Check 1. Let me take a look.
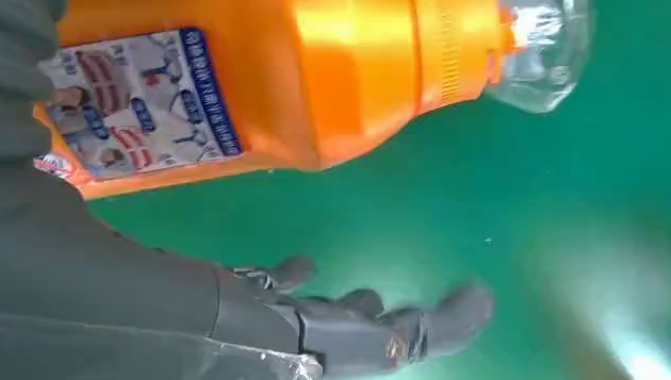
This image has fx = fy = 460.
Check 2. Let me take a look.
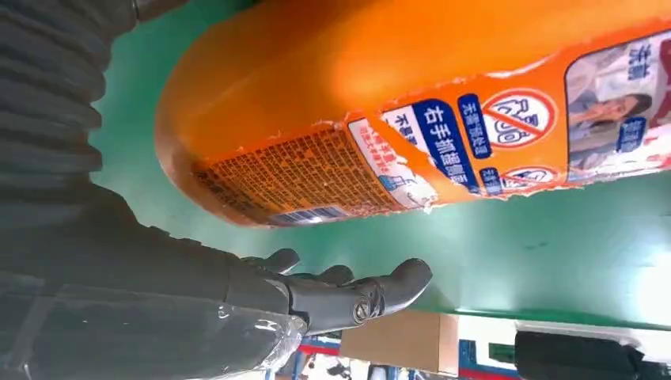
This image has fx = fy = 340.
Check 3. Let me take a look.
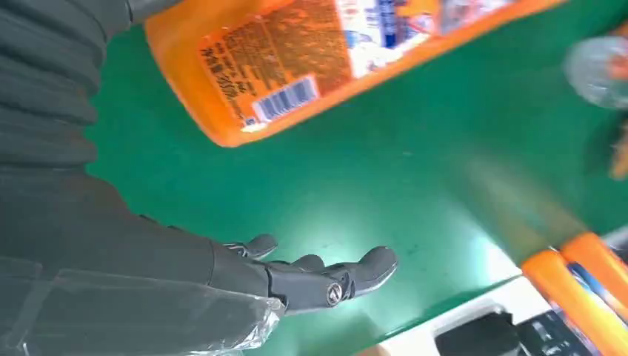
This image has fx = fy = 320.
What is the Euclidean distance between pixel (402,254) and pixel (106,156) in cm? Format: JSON {"estimate_cm": 40.2}
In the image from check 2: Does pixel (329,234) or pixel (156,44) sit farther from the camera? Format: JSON {"estimate": "pixel (329,234)"}
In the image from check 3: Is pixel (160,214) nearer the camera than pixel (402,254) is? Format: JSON {"estimate": true}
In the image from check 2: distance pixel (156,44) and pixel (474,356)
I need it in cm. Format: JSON {"estimate_cm": 255.9}
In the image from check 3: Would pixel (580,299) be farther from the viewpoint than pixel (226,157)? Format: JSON {"estimate": true}
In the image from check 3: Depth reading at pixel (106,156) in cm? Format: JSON {"estimate_cm": 23.7}
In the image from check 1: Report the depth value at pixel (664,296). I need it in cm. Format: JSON {"estimate_cm": 31.9}
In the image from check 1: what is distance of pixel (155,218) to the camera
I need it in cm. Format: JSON {"estimate_cm": 25.5}
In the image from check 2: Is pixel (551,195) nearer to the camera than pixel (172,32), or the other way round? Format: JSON {"estimate": "pixel (172,32)"}
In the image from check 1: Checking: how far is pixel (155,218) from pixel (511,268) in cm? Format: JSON {"estimate_cm": 21.7}
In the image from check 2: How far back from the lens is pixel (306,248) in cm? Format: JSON {"estimate_cm": 44.7}
